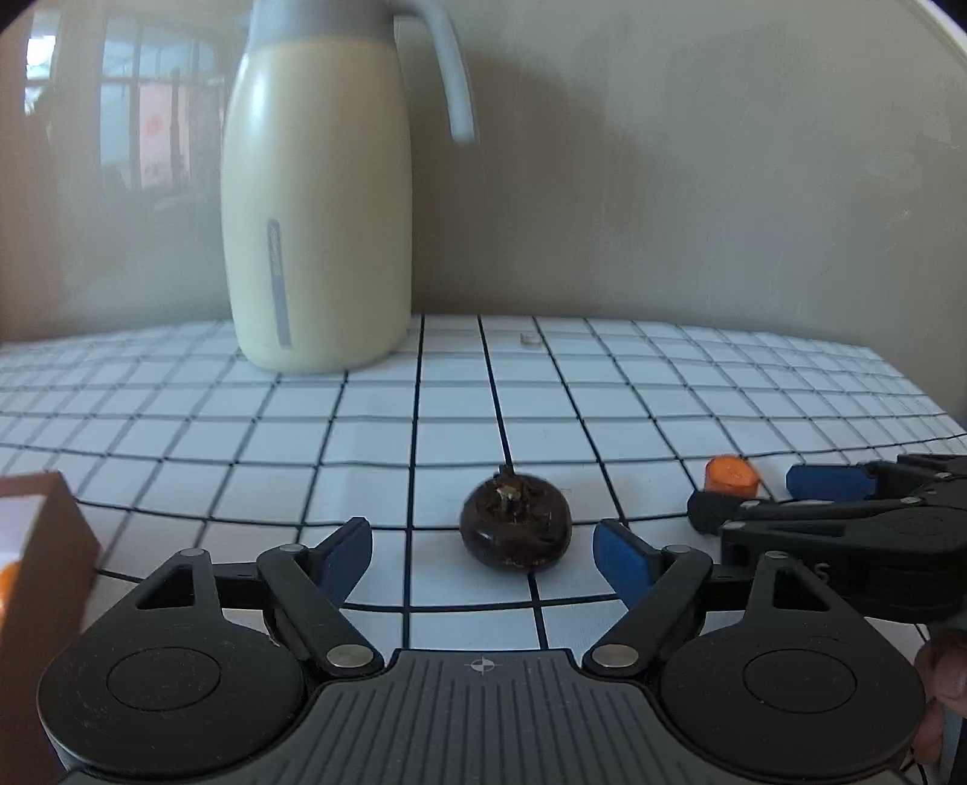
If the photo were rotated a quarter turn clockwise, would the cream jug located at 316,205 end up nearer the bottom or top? top
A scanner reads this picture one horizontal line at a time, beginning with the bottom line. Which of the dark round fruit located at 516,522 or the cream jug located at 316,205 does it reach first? the dark round fruit
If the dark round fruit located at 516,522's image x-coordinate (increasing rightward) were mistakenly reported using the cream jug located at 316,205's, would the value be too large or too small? too small
